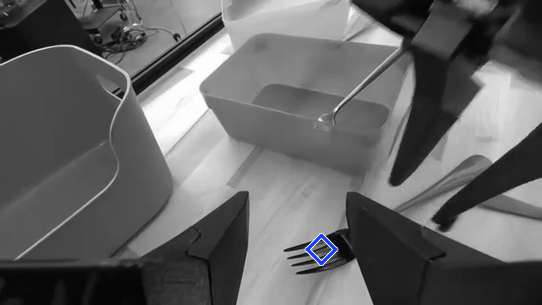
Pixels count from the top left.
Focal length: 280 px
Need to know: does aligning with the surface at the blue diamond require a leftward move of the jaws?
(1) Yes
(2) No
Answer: 2
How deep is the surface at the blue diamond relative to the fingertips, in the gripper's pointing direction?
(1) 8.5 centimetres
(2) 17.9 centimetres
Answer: 1
